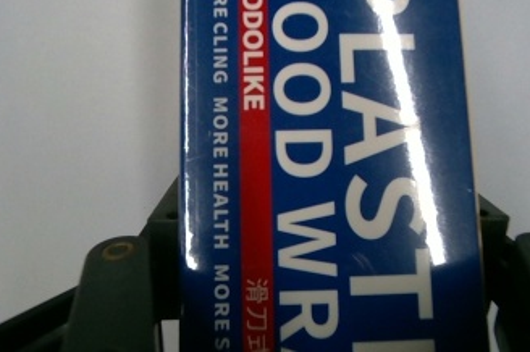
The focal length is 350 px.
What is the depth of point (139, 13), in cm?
12.2
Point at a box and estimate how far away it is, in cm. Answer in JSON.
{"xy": [330, 236], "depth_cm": 5.2}
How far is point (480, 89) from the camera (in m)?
0.127
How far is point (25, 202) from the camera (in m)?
0.114
